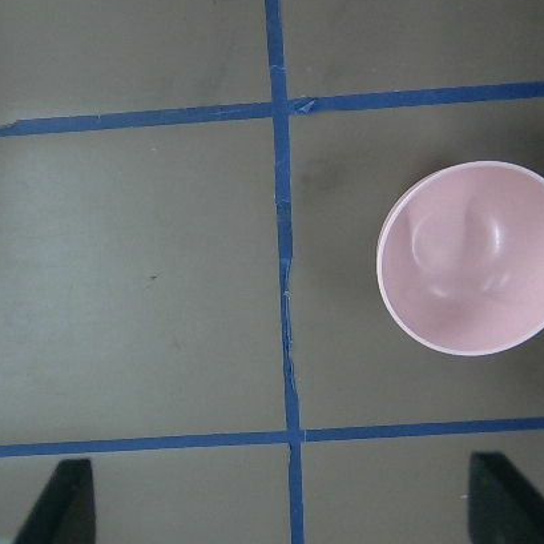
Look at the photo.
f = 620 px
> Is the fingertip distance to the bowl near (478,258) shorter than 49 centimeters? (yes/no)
Yes
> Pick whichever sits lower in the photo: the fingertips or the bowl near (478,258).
The fingertips
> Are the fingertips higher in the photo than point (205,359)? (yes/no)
No
